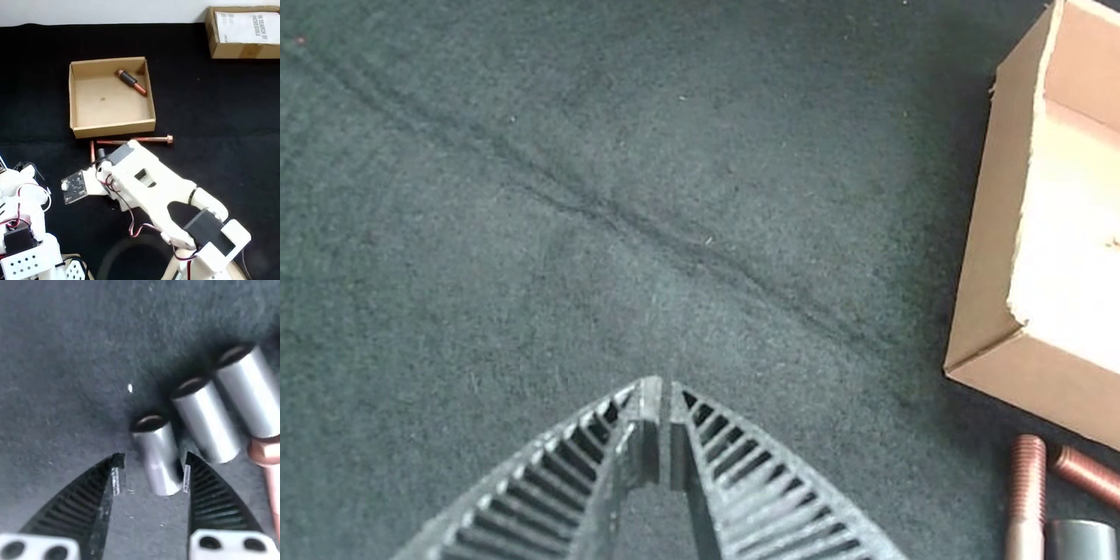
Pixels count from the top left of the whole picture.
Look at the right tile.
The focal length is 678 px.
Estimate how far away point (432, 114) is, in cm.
24.5
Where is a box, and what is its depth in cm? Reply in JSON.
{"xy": [1022, 242], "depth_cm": 22.2}
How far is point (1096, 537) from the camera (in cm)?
20.8
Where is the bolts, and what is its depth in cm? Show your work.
Position in the image: (1025, 542)
Endpoints: (1005, 546), (1041, 547)
Size in pixels = √((1041 - 1005)² + (547 - 546)²) = 36 px
Actual size ≈ 1.1 cm
Distance from the camera = focal length · actual size / size in pixels = 678 · 1.1 / 36 = 20.7 cm
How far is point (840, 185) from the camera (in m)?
0.270
